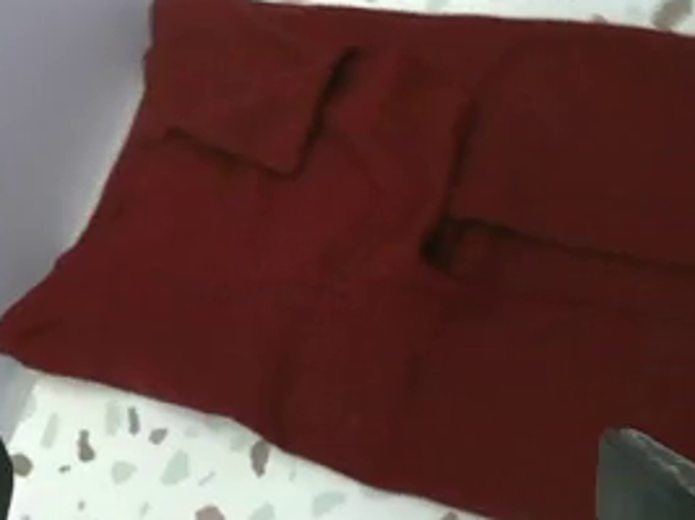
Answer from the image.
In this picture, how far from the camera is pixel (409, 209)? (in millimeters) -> Roughly 502 mm.
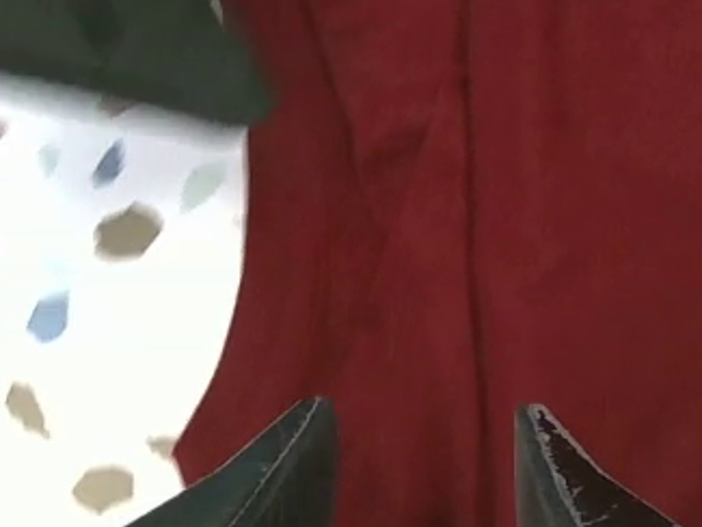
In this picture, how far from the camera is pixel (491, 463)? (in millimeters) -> Roughly 210 mm.
